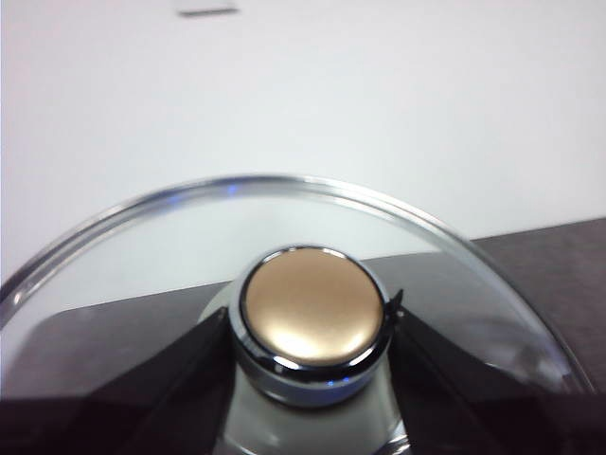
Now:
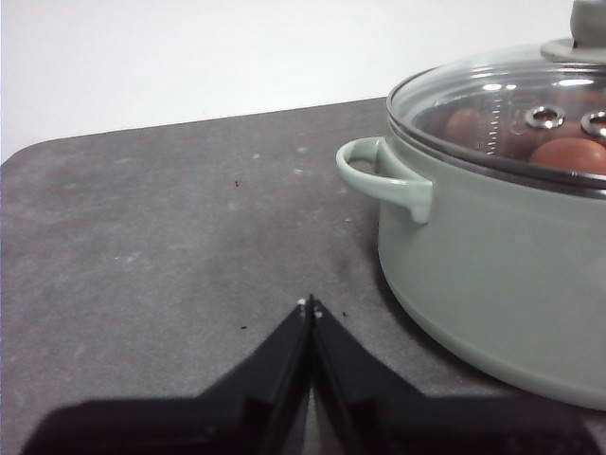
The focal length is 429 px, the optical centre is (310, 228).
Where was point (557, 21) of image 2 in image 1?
[500, 208]
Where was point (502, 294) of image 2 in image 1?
out of view
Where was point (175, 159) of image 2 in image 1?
hidden
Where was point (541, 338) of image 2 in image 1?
out of view
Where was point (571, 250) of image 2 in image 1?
out of view
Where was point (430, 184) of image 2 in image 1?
out of view
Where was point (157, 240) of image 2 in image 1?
out of view
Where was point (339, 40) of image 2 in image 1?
[313, 229]
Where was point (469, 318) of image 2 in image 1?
out of view
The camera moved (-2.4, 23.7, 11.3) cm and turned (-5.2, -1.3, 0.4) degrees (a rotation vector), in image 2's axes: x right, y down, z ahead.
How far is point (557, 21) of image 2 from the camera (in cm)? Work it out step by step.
In image 1: (500, 208)
Lens distortion: small
Corrected for the turn = (500, 208) rotated by (5.2, 1.3, -0.4) degrees = (513, 167)
Parallax in y = 167 - 21 = 146 px
Pixels from centre = 167 - 228 = -61 px
Depth = (focal length * move down - pixels from centre * move ahead) / parallax = (429 * 23.7 - (-61) * 11.3) / 146 = (10167.3 - (-689.3)) / 146 = 10856.6 / 146 = 74.4 cm
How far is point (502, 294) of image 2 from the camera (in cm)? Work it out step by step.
In image 1: out of view, so can't triangulate
Depth by eye ~ 21.2 cm
